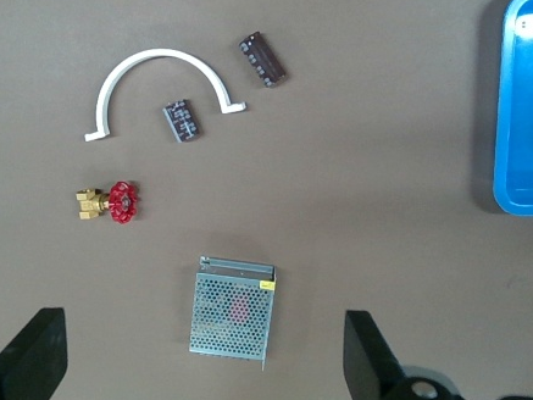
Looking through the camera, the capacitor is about 55 cm away.
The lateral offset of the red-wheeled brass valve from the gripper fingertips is 14 cm left.
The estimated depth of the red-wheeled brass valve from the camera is 57 cm.
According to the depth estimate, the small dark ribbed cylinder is 57 cm from the camera.
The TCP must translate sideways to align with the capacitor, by 4 cm right.
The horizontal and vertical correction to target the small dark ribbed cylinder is 5 cm left and 7 cm up.
